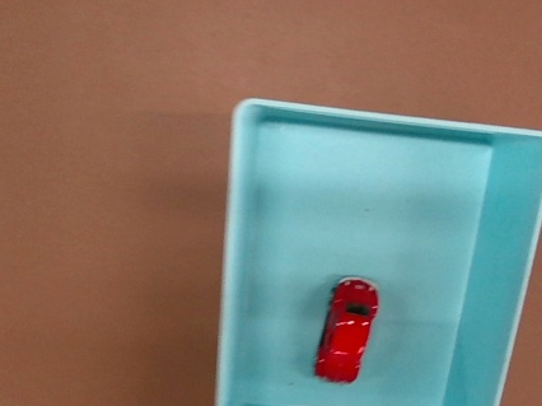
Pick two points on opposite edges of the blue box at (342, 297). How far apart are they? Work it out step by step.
True size ~ 24.3 cm
Endpoints: (223, 284), (517, 317)
Apparent size = sqrt((517 - 223)**2 + (317 - 284)**2) = 296 px
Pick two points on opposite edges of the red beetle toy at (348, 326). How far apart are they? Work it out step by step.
True size ~ 9.9 cm
Endpoints: (335, 380), (361, 279)
Apparent size = sqrt((361 - 335)**2 + (380 - 279)**2) = 104 px
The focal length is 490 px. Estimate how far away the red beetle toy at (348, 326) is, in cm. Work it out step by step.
Depth = focal length * true size / apparent size = 490 * 9.9 / 104 = 46.6 cm
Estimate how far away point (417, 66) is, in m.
0.444
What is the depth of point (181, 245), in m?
0.481
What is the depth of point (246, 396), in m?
0.521
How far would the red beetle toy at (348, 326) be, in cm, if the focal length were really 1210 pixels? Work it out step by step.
Depth = focal length * true size / apparent size = 1210 * 9.9 / 104 = 115.2 cm
